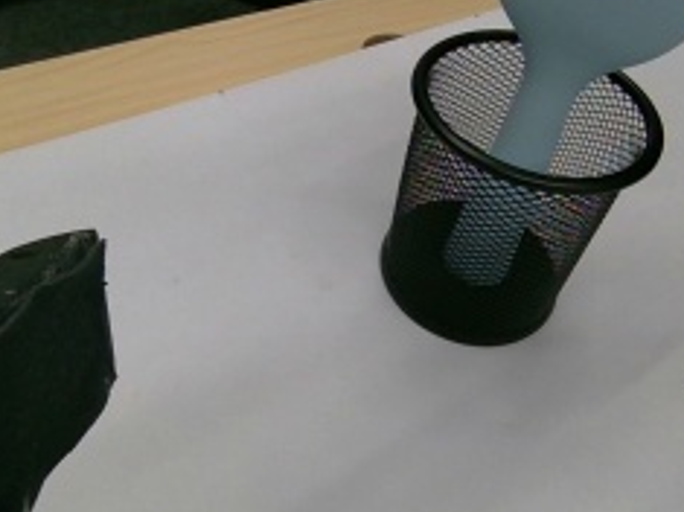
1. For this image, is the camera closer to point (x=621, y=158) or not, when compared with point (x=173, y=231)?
yes
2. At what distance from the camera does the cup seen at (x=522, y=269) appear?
approx. 9.2 inches
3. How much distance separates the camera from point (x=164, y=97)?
approx. 15.3 inches
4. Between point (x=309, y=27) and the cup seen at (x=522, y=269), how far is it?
approx. 11.6 inches
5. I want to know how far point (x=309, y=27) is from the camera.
approx. 18.0 inches
